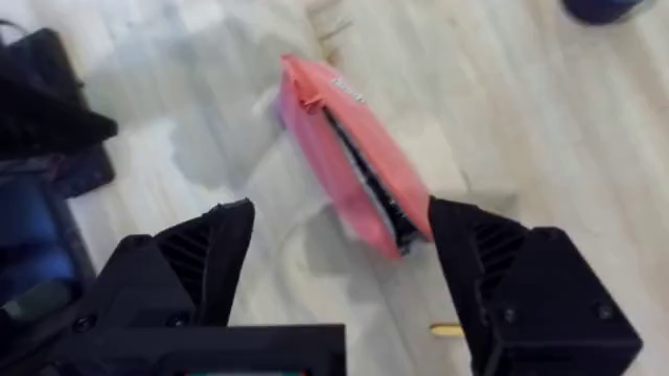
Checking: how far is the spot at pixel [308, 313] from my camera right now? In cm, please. Approx. 44 centimeters
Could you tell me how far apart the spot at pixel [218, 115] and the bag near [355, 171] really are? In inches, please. Approx. 8 inches
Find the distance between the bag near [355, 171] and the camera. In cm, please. Approx. 34 centimeters
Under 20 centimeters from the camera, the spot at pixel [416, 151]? No
